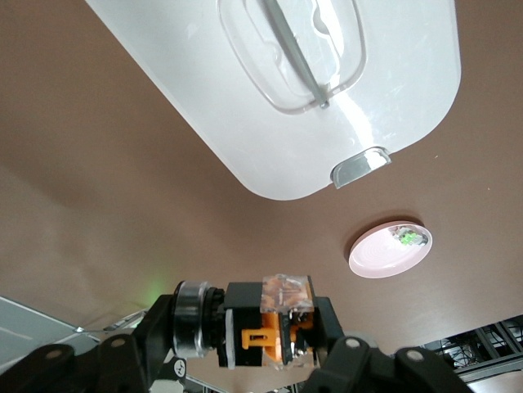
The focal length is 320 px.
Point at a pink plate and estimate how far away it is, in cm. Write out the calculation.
Pixel: (389, 250)
Opposite edges: (349, 263), (431, 235)
Apparent span = √((431 - 349)² + (263 - 235)²) = 87 px
True span ≈ 18.1 cm
Distance from the camera = focal length · true span / apparent span = 320 · 18.1 / 87 = 66.6 cm
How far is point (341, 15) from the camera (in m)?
0.24
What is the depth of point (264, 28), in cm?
24.0
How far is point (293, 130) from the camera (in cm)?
30.1
